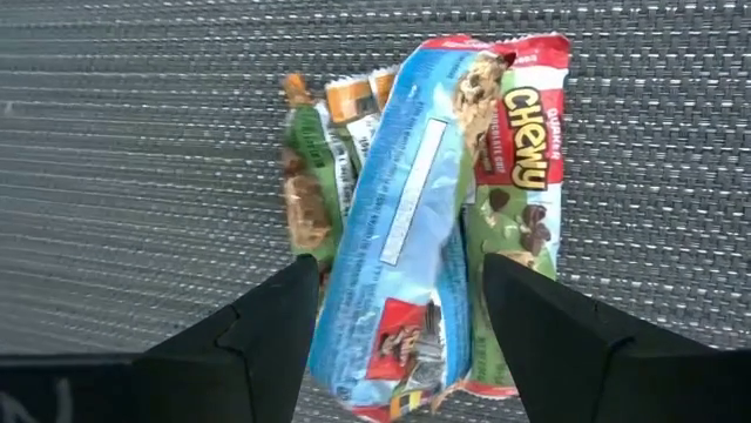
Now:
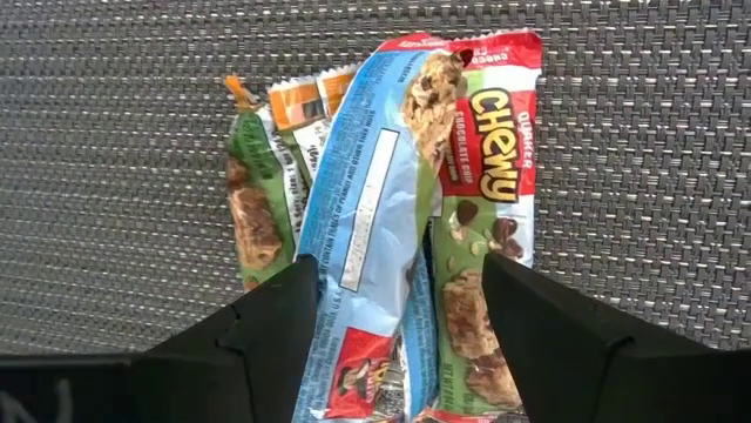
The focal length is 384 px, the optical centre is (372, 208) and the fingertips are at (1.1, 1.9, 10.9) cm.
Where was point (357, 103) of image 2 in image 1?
[404, 96]
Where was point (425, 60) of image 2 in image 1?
[473, 60]
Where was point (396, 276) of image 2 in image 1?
[436, 253]
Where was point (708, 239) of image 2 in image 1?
[725, 228]
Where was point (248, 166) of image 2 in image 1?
[303, 155]
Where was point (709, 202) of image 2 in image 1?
[727, 194]
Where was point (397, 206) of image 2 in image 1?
[440, 188]
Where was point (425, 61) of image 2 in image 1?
[473, 61]
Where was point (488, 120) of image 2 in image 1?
[520, 116]
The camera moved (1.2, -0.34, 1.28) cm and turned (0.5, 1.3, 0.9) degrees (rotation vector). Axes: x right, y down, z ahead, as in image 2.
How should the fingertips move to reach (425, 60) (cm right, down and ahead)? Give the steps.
Same point in image 1: (473, 60)
Lens distortion: small
With the camera's turn undone = (473, 60) rotated by (-0.5, -1.3, -0.9) degrees = (461, 63)
Parallax in x = 461 - 425 = 36 px
Pixels from centre = 461 - 372 = 89 px
Depth = (focal length * move right - pixels from centre * move ahead) / parallax = (384 * 1.2 - 89 * 1.28) / 36 = (460.8 - 113.92) / 36 = 346.88 / 36 = 9.6 cm
Right of the camera = (x - centre x) * depth / focal length = (425 - 372) * 9.6 / 384 = 1.3 cm
Down from the camera = (y - centre y) * depth / focal length = (60 - 208) * 9.6 / 384 = -3.7 cm
Offset = (right, down, depth) - fingertips = (1.3, -3.7, 9.6) - (1.1, 1.9, 10.9) = (0.2, -5.6, -1.3) cm
Would closing now pinch that exact spot? no
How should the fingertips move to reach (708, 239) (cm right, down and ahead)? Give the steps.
Same point in image 1: (725, 228)
Lens distortion: small
With the camera's turn undone = (725, 228) rotated by (-0.5, -1.3, -0.9) degrees = (710, 226)
Parallax in y = 226 - 239 = -13 px
Pixels from centre = 226 - 208 = 18 px
Depth = (focal length * move down - pixels from centre * move ahead) / parallax = (384 * (-0.34) - 18 * 1.28) / (-13) = (-130.56 - 23.04) / (-13) = -153.6 / (-13) = 11.8 cm
Right of the camera ~ 10.5 cm
Down from the camera ~ 1.0 cm
Offset = (right, down, depth) - fingertips = (10.5, 1.0, 11.8) - (1.1, 1.9, 10.9) = (9.4, -0.9, 0.9) cm
Would closing now pinch that exact spot? no
